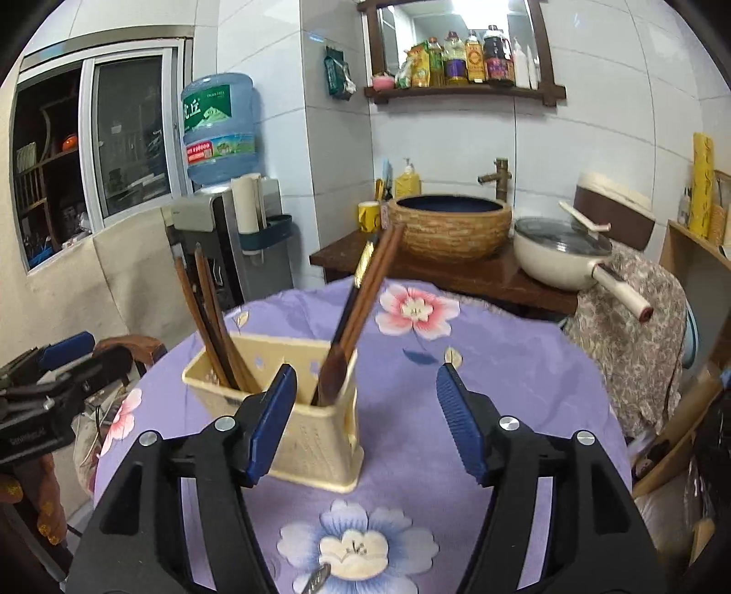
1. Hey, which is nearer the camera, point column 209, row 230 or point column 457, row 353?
The nearer one is point column 457, row 353.
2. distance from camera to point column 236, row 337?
I'd say 25.0 centimeters.
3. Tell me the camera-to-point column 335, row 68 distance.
Depth: 72.0 centimeters.
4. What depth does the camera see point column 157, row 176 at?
Somewhere near 81.9 centimeters.
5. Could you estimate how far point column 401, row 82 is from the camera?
I'd say 80.9 centimeters.
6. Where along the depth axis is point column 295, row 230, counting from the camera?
97.0 centimeters.
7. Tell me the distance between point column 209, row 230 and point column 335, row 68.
About 68.1 centimeters.
